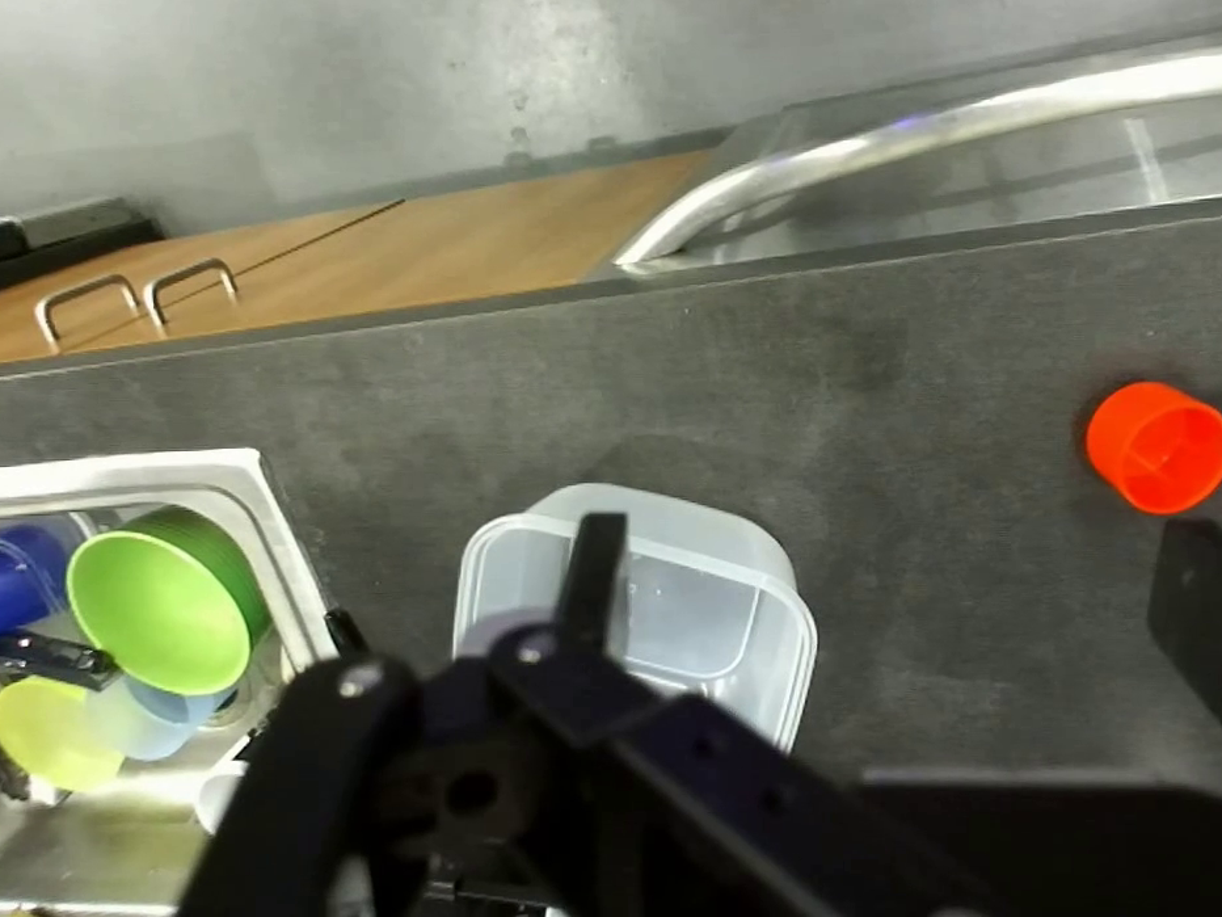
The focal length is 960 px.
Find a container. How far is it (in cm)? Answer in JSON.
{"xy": [720, 643], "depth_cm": 55.5}
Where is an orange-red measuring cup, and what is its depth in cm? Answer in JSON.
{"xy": [1163, 442], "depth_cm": 42.8}
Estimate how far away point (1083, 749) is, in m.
0.545
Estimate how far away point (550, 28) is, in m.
1.238
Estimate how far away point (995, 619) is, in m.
0.520
